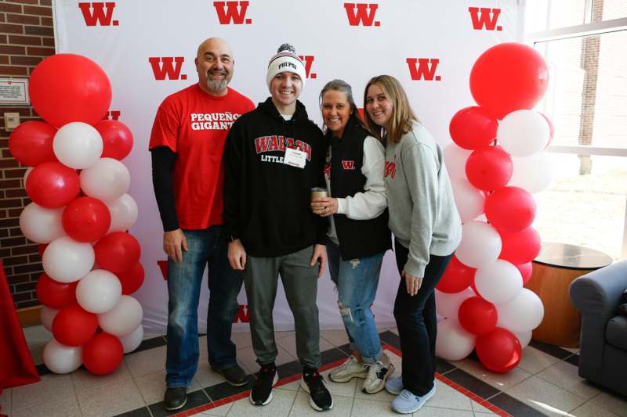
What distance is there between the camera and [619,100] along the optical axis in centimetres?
332

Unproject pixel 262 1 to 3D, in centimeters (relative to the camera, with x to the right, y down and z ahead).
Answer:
(-30, -125, 277)

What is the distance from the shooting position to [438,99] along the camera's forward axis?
9.82 ft

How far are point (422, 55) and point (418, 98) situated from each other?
0.88ft

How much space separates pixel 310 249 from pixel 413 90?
144cm

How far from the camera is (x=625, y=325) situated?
2191 mm

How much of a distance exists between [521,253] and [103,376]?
91.5 inches

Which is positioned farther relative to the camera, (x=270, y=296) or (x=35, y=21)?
(x=35, y=21)

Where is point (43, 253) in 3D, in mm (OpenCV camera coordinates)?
(-1355, 228, 2311)

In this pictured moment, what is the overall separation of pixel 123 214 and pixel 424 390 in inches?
68.9

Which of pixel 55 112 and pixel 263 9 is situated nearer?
pixel 55 112

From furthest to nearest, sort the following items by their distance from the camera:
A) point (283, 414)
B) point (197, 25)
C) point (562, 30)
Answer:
point (562, 30) > point (197, 25) > point (283, 414)

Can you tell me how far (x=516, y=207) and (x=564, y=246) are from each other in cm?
120

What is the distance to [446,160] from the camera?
253 centimetres

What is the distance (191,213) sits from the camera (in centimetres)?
211

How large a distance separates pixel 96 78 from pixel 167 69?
611 millimetres

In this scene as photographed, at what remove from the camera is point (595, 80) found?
348 cm

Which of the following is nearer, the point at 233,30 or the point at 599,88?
the point at 233,30

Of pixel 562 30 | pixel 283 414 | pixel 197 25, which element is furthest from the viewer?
pixel 562 30

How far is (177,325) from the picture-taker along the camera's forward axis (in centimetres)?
216

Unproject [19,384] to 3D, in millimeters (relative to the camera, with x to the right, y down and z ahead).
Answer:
(-1470, 881, 2301)

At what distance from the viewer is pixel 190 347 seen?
223 cm

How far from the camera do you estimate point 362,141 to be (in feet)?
6.57
